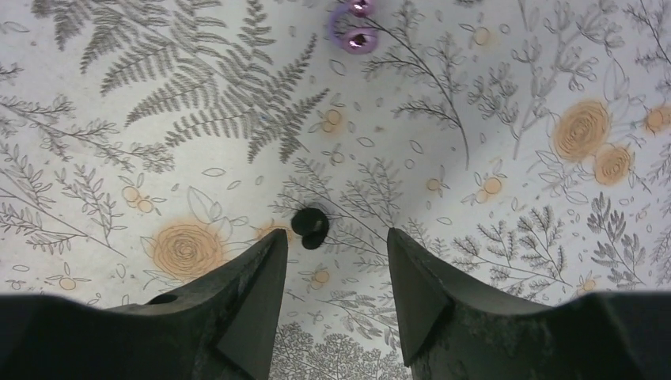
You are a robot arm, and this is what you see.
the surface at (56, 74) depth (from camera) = 17 cm
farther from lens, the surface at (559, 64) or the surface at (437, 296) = the surface at (559, 64)
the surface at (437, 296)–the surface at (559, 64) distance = 19 cm
